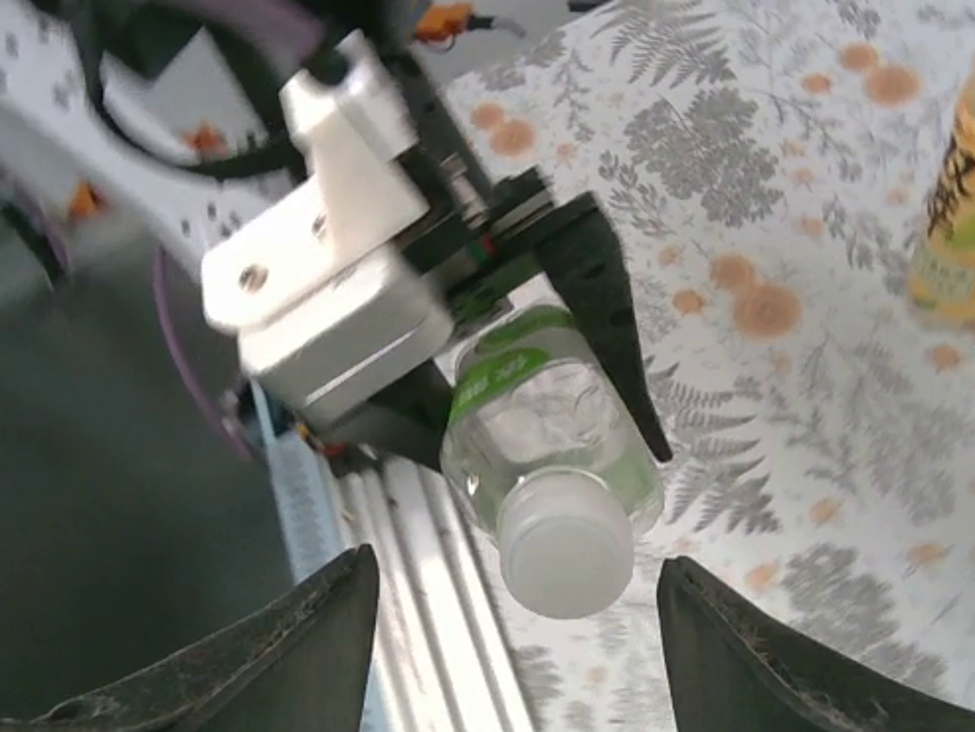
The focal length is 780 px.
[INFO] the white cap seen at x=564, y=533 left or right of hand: right
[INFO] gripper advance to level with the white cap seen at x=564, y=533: 2.5 cm
